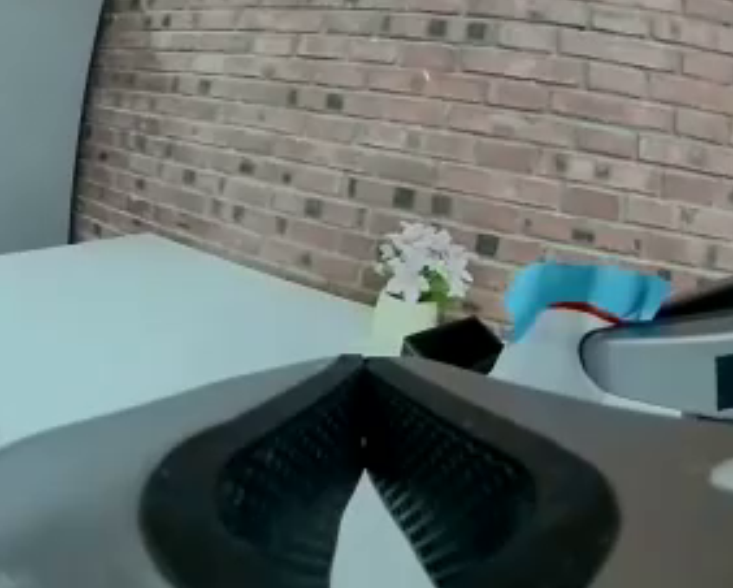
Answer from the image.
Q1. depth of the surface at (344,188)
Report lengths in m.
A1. The camera is 0.772 m from the surface at (344,188).

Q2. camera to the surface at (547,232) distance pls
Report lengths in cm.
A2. 68.9 cm or so.

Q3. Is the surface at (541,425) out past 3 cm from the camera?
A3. yep

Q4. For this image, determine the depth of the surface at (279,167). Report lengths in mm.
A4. Approximately 799 mm.

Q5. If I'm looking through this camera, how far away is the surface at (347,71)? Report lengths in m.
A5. Somewhere near 0.697 m.

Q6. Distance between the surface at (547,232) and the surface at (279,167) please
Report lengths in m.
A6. Estimated: 0.559 m.

